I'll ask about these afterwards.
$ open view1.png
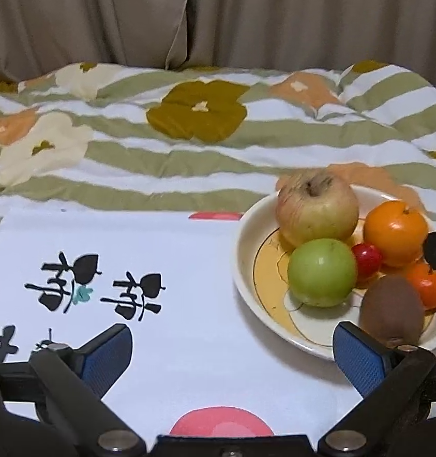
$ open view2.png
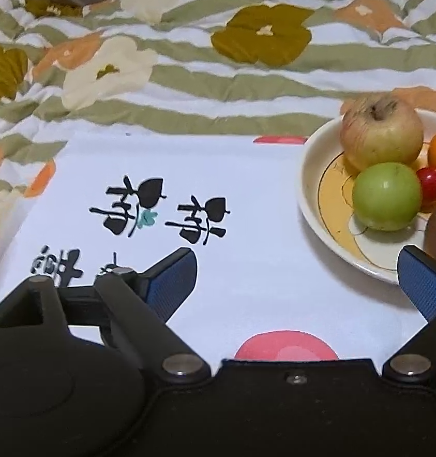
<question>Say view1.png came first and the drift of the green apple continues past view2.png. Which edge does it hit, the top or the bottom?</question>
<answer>the top</answer>
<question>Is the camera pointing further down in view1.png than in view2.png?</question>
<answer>no</answer>
